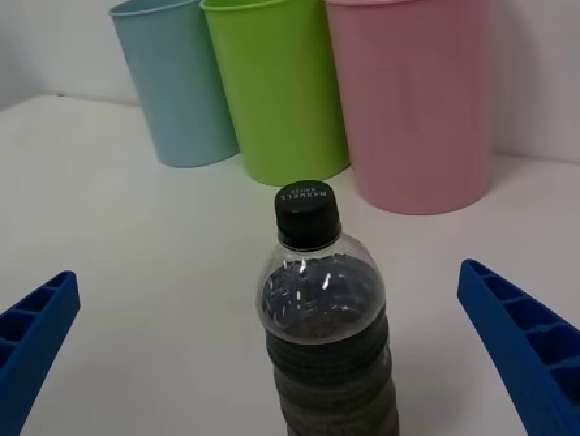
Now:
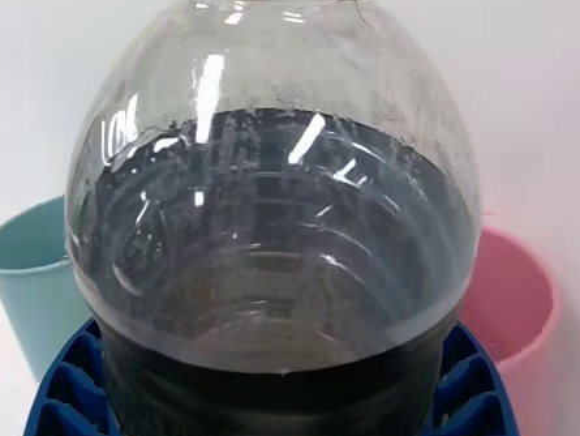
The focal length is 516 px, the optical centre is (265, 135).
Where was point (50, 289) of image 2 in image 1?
[162, 28]
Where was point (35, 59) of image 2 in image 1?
out of view
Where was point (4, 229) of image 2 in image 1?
[122, 7]
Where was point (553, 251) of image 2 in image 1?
out of view
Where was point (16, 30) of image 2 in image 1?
out of view
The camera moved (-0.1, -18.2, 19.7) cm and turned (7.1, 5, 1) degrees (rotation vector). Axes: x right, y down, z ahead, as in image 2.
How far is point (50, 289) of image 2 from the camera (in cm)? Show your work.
Match in image 1: (162, 28)
Lens distortion: small
With the camera's turn undone = (162, 28) rotated by (-7.1, -5, -1) degrees = (115, 94)
Shift in y = 94 − 289 = -195 px
Pixels from centre = 94 − 135 = -41 px
Depth = (focal length × move down − pixels from centre × move ahead) ÷ shift = (516 × (-18.2) − (-41) × 19.7) ÷ (-195) = (-9391.2 − (-807.7)) ÷ (-195) = -8583.5 ÷ (-195) = 44.0 cm
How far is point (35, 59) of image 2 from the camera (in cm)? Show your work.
Match in image 1: out of view, so can't triangulate
Estimated depth ≈ 56.7 cm
